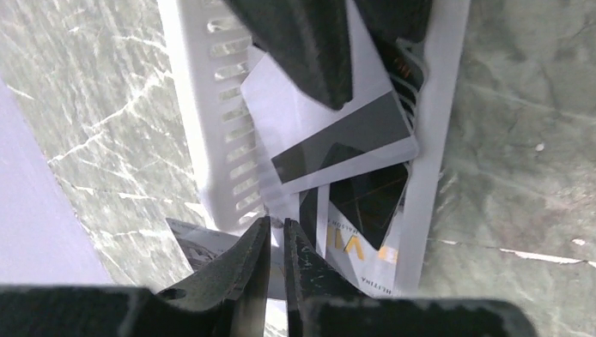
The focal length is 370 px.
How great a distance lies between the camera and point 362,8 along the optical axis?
94 millimetres

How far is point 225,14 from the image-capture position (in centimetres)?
14.7

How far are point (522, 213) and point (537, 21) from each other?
65mm

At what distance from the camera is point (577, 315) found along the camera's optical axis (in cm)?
13.6

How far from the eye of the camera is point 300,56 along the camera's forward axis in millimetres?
73

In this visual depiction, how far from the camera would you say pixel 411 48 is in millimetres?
94

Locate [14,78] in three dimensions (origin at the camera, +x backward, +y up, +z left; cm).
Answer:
(-38.7, 9.5, 30.0)

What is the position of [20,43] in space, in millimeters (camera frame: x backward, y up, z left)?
(-340, 116, 257)

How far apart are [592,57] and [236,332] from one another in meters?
0.12

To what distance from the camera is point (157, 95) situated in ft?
0.79

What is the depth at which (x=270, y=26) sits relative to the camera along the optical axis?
7.3cm

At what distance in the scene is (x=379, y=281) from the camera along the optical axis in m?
0.16

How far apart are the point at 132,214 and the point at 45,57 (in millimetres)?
157

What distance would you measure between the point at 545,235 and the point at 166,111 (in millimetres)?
216

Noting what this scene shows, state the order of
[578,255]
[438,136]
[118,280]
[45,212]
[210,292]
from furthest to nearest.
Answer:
[118,280], [45,212], [578,255], [438,136], [210,292]

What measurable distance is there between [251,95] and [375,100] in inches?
2.83

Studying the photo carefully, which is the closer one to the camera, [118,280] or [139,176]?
[139,176]

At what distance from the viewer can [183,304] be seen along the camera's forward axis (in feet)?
0.21

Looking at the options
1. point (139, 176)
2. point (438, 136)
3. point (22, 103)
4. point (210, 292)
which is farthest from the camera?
point (22, 103)

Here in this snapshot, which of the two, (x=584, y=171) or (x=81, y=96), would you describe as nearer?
(x=584, y=171)

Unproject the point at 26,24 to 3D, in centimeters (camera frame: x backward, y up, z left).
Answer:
(-31.4, 12.3, 23.2)

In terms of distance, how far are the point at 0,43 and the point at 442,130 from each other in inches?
17.62
